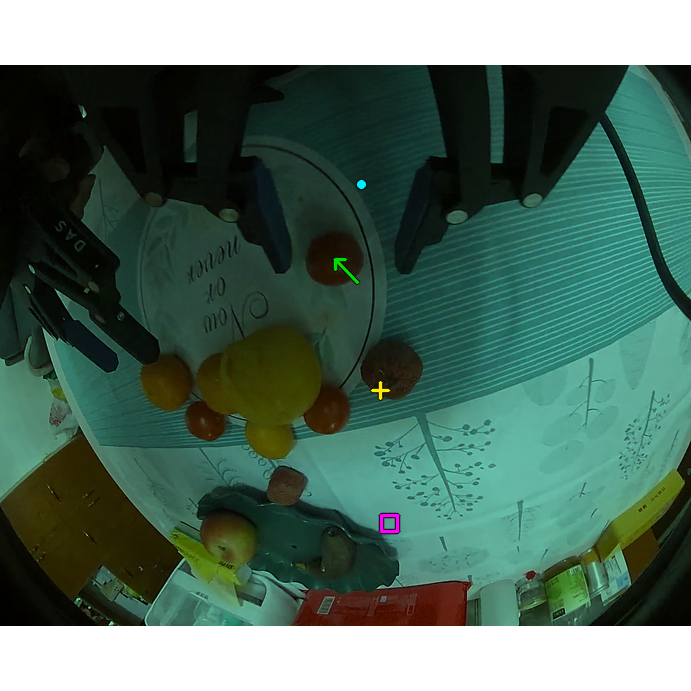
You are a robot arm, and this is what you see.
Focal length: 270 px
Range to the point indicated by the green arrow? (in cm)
11.9 cm

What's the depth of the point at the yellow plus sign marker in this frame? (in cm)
13.2 cm

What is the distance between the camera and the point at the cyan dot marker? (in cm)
12.5 cm

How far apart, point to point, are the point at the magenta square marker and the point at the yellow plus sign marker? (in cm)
16.4 cm

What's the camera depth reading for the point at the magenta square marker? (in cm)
19.8 cm

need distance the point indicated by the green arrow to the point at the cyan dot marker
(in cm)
4.7 cm

